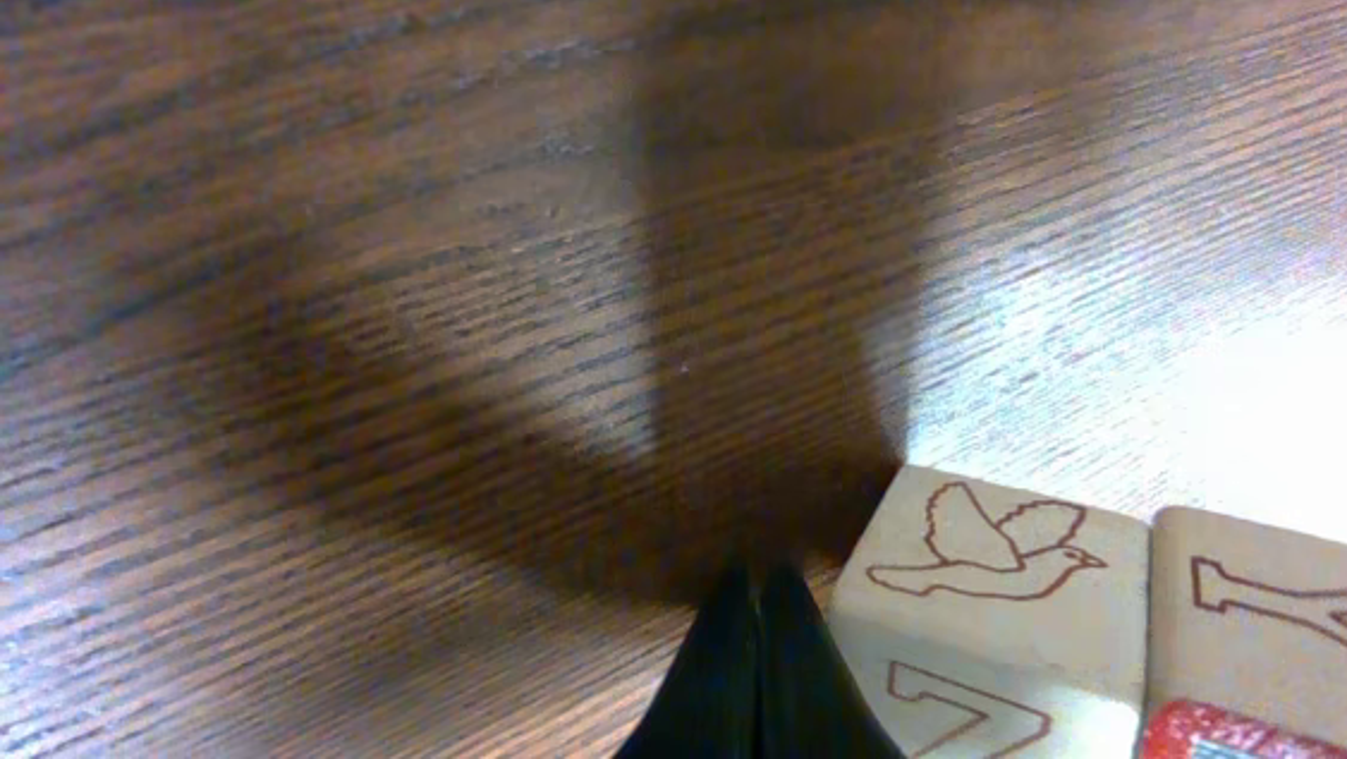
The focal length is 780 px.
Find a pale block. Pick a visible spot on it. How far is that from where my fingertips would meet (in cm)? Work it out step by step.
Where the fingertips would meet: at (759, 605), depth ≈ 9.5 cm
Pale block: at (991, 592), depth ≈ 8.2 cm
Forward = object depth - fingertip depth = 8.2 - 9.5 = -1.3 cm
Right of the fingertips ≈ 2.5 cm
Down from the fingertips ≈ -0.6 cm
Total distance = √(forward² + right² + down²) = √((-1.3)² + 2.5² + (-0.6)²) = 2.9 cm
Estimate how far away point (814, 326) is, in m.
0.09
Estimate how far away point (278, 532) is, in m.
0.07
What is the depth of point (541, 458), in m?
0.08
